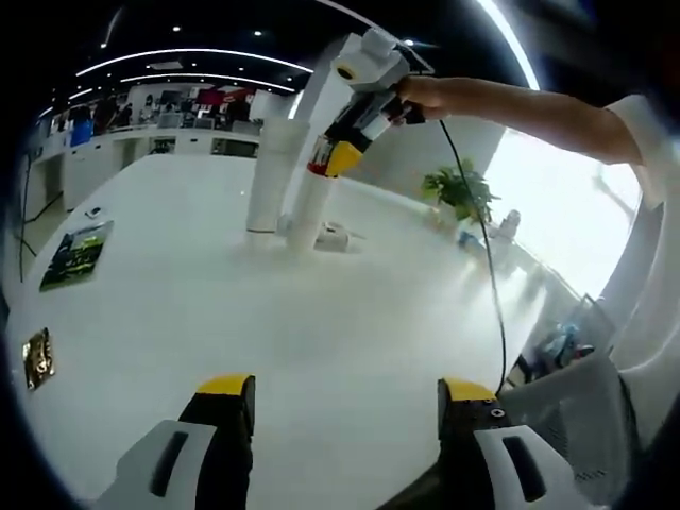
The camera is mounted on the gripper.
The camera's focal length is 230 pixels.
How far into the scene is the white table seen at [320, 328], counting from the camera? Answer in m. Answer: About 0.235 m.
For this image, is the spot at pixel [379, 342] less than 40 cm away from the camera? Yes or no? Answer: Yes.
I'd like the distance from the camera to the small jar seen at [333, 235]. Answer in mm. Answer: About 374 mm.
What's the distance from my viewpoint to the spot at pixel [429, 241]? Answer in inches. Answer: About 28.0 in.
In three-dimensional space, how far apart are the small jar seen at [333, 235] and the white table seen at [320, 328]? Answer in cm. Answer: About 18.7 cm.
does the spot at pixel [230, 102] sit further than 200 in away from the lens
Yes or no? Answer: No.
